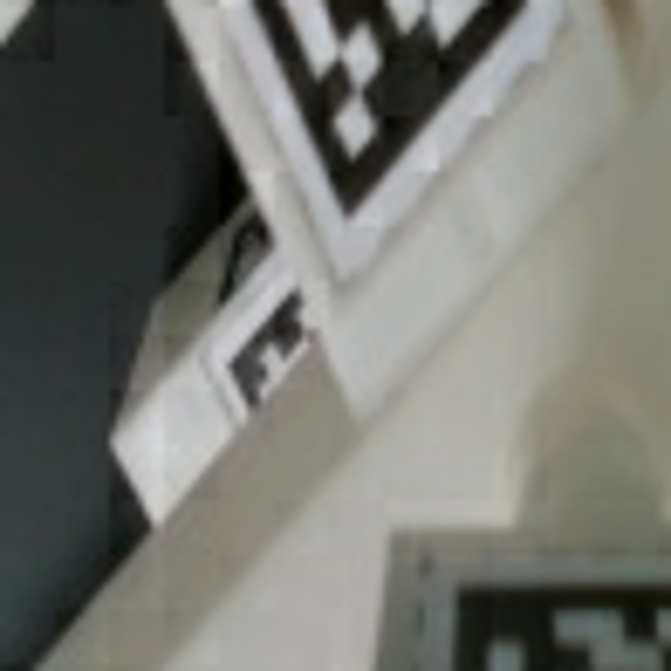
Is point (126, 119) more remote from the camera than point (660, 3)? Yep
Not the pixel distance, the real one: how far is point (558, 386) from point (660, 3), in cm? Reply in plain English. Looks like 2.3 cm.
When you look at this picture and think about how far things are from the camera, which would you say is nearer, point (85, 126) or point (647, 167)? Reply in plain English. Looks like point (647, 167).
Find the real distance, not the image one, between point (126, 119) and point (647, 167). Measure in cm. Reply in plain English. The distance is about 13.0 cm.
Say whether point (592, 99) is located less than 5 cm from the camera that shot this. Nope
